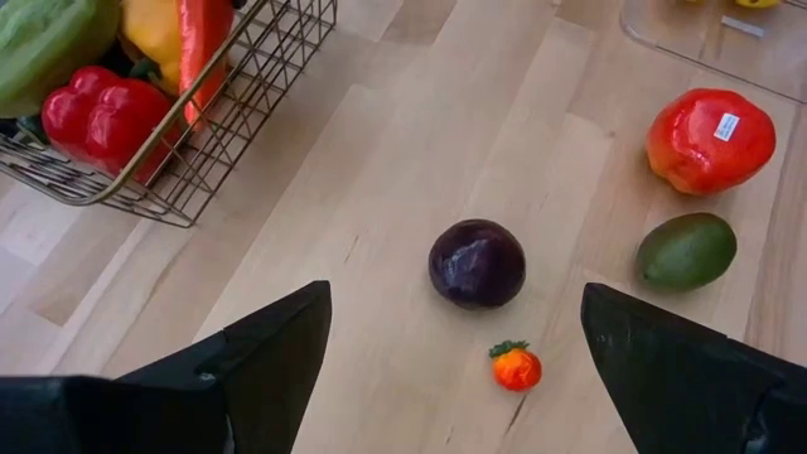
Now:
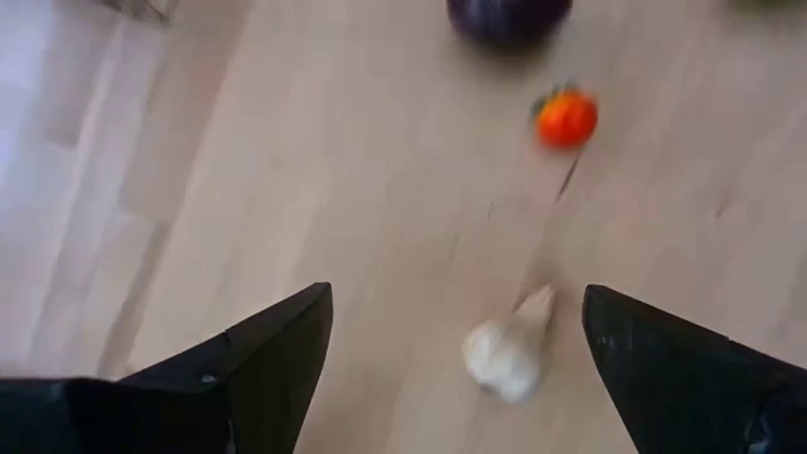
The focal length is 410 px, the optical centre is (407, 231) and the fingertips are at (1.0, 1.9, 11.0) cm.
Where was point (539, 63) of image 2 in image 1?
[496, 315]
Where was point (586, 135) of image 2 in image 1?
[531, 386]
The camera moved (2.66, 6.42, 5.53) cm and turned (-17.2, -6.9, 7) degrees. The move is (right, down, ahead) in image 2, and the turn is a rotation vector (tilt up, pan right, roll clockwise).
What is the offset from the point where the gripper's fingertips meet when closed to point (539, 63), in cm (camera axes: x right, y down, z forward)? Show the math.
In image 1: (496, 315)
Lens distortion: small
Without the rotation = (496, 315) rotated by (17.2, 6.9, -7) degrees = (550, 177)
Shift in y = 177 - 63 = 114 px
Pixels from centre = 177 - 231 = -54 px
Depth = (focal length * move down - pixels from centre * move ahead) / shift = (410 * 6.42 - (-54) * 5.53) / 114 = (2632.2 - (-298.62)) / 114 = 2930.82 / 114 = 25.7 cm
Right of the camera = (x - centre x) * depth / focal length = (539 - 407) * 25.7 / 410 = 8.3 cm
Down from the camera = (y - centre y) * depth / focal length = (63 - 231) * 25.7 / 410 = -10.5 cm
From the fingertips = (right, down, depth) - fingertips = (8.3, -10.5, 25.7) - (1.0, 1.9, 11.0) = (7.3, -12.4, 14.7) cm
Would the fingertips close on that exact spot? no
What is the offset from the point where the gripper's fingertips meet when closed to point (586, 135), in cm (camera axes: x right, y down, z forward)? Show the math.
In image 1: (531, 386)
Lens distortion: small
Without the rotation = (531, 386) rotated by (17.2, 6.9, -7) degrees = (589, 242)
Shift in y = 242 - 135 = 107 px
Pixels from centre = 242 - 231 = 11 px
Depth = (focal length * move down - pixels from centre * move ahead) / shift = (410 * 6.42 - 11 * 5.53) / 107 = (2632.2 - 60.83) / 107 = 2571.37 / 107 = 24.0 cm
Right of the camera = (x - centre x) * depth / focal length = (586 - 407) * 24.0 / 410 = 10.5 cm
Down from the camera = (y - centre y) * depth / focal length = (135 - 231) * 24.0 / 410 = -5.6 cm
From the fingertips = (right, down, depth) - fingertips = (10.5, -5.6, 24.0) - (1.0, 1.9, 11.0) = (9.5, -7.5, 13.0) cm
Would the fingertips close on that exact spot? no
